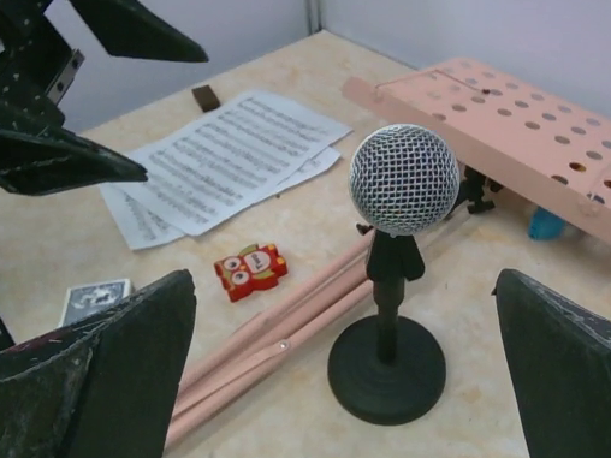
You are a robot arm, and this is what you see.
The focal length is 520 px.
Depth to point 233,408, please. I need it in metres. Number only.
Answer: 0.478
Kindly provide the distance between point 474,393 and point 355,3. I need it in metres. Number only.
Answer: 0.768
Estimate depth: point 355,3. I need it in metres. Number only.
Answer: 0.964
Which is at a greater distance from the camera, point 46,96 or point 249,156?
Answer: point 249,156
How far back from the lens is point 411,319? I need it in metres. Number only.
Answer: 0.524
